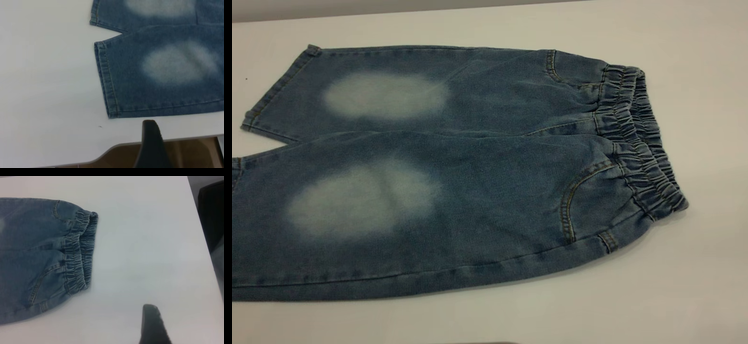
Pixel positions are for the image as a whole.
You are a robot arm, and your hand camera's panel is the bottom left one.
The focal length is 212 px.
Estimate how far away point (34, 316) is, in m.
0.433
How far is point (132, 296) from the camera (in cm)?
44.4
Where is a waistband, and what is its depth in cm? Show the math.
Location: (78, 256)
Edge pixels: (64, 250), (92, 253)
Apparent size = sqrt((92 - 64)**2 + (253 - 250)**2) = 28 px
Physical size ~ 6.6 cm
Distance from the camera = focal length * physical size / apparent size = 212 * 6.6 / 28 = 50.0 cm
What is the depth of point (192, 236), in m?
0.504
